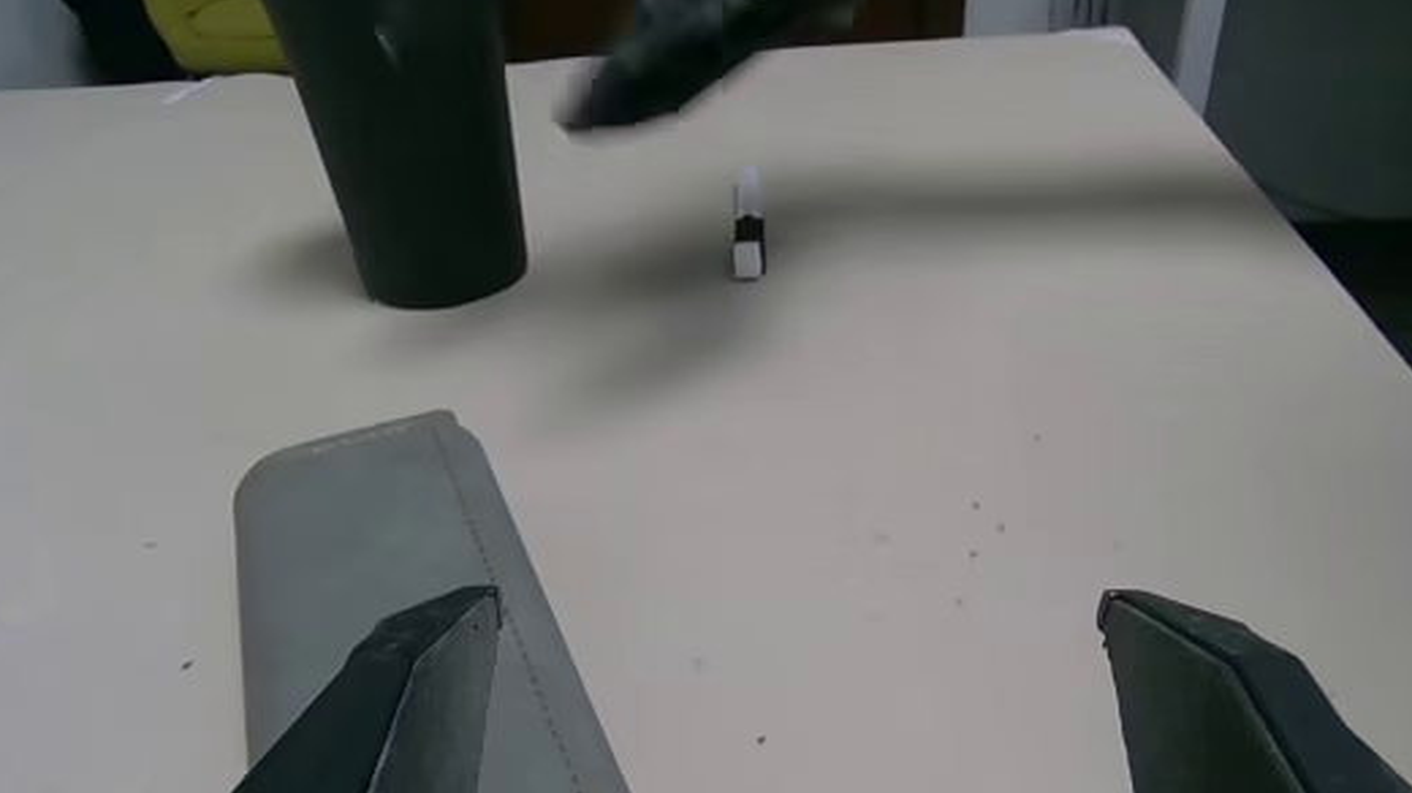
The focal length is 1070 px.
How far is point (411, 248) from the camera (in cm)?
36.5
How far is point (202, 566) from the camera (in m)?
0.26
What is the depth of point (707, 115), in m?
0.55
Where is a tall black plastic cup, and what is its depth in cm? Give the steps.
Location: (411, 123)
Edge pixels: (312, 132), (501, 62)
Apparent span = sqrt((501 - 312)**2 + (132 - 62)**2) = 202 px
Real span ~ 6.5 cm
Depth = focal length * real span / apparent span = 1070 * 6.5 / 202 = 34.4 cm
